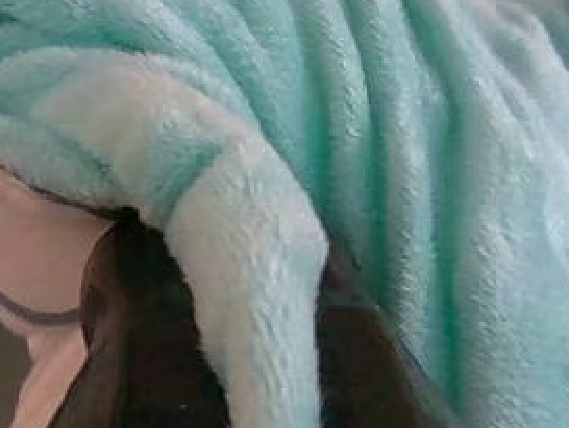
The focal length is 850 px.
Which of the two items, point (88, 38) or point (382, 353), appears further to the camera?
point (88, 38)

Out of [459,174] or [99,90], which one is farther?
[459,174]

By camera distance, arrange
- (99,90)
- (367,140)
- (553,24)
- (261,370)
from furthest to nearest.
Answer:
1. (553,24)
2. (367,140)
3. (99,90)
4. (261,370)

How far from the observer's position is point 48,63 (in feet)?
0.300

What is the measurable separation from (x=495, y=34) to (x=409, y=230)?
1.90 inches

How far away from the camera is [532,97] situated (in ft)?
0.423

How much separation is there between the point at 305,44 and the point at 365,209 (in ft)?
0.074

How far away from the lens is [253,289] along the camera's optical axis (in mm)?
65

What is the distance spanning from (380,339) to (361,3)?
61 millimetres

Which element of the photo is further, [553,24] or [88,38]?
[553,24]

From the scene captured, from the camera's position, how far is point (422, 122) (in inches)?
4.39

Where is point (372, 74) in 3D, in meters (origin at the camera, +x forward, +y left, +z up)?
(0.111, -0.011, 0.018)

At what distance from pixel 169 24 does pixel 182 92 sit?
0.047 feet

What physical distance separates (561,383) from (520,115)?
3.9 centimetres

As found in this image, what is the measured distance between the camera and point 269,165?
78 millimetres

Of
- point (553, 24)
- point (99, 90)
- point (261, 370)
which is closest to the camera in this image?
point (261, 370)

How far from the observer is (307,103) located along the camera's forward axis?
0.105m

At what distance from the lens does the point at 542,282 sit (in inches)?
4.04

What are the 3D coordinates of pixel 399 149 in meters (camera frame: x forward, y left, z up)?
(0.106, -0.014, 0.008)

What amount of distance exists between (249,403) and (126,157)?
29 millimetres

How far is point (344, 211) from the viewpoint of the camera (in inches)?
4.05

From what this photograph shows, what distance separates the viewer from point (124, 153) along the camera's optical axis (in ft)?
0.262

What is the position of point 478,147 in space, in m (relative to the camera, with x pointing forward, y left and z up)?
(0.111, -0.024, 0.009)
